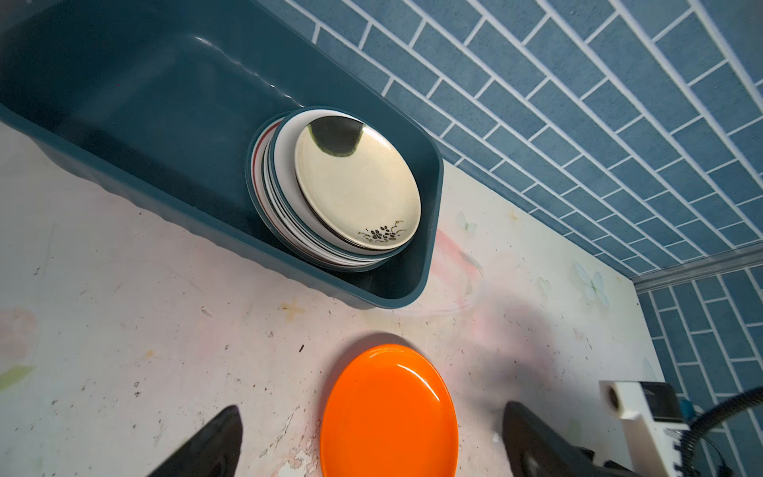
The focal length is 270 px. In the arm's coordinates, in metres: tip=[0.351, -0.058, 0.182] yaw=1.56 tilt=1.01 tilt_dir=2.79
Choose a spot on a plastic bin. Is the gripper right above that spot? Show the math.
Plastic bin: at (123, 82)
Where the gripper would land: (272, 408)
Gap right in the image ~ -0.183 m
Gap up in the image ~ 0.268 m
Image right, in the arm's axes = (cos(yaw), sin(yaw)) = (cos(1.56), sin(1.56)) = (0.011, 1.000)
Image up, in the arm's axes = (-sin(yaw), cos(yaw)) = (-1.000, 0.011)
Move = gap right * image right + gap up * image up = -0.183 * (0.011, 1.000) + 0.268 * (-1.000, 0.011) = (-0.270, -0.180) m
New position = tip + move = (0.351, -0.058) + (-0.270, -0.180) = (0.081, -0.238) m
Distance to move = sqrt((-0.270)**2 + (-0.180)**2) = 0.324 m
Lined up (within 0.02 m)? 0.324 >= 0.02, so no
